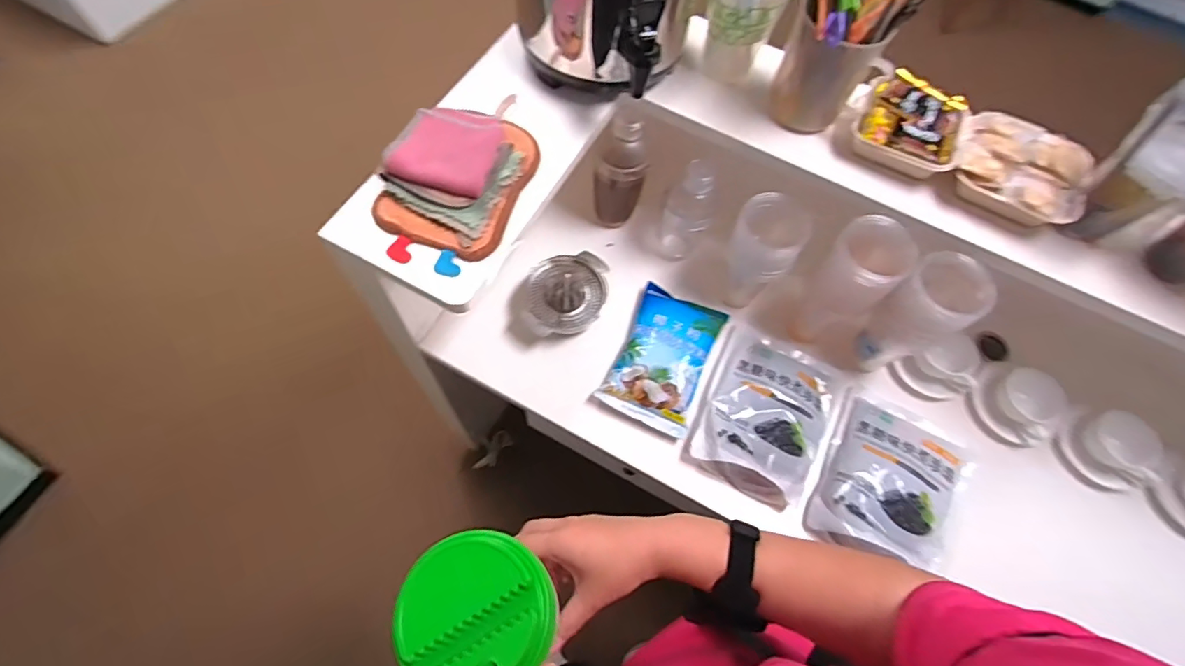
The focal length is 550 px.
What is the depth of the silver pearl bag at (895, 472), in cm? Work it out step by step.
Edges: (913, 416), (866, 550)
Actual span ≈ 20.4 cm
Apparent span = sqrt((913 - 866)^2 + (550 - 416)^2) = 142 px
Depth = focal length * actual span / apparent span = 550 * 20.4 / 142 = 79.0 cm
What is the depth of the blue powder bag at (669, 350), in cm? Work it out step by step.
Edges: (688, 301), (637, 421)
Actual span ≈ 20.2 cm
Apparent span = sqrt((688 - 637)^2 + (421 - 301)^2) = 130 px
Depth = focal length * actual span / apparent span = 550 * 20.2 / 130 = 85.5 cm
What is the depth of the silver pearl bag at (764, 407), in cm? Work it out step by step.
Edges: (797, 350), (737, 489)
Actual span ≈ 22.8 cm
Apparent span = sqrt((797 - 737)^2 + (489 - 350)^2) = 151 px
Depth = focal length * actual span / apparent span = 550 * 22.8 / 151 = 83.0 cm
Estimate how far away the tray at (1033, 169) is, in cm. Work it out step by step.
Edges: (956, 151), (1085, 201)
Actual span ≈ 17.8 cm
Apparent span = sqrt((1085 - 956)^2 + (201 - 151)^2) = 138 px
Depth = focal length * actual span / apparent span = 550 * 17.8 / 138 = 70.9 cm
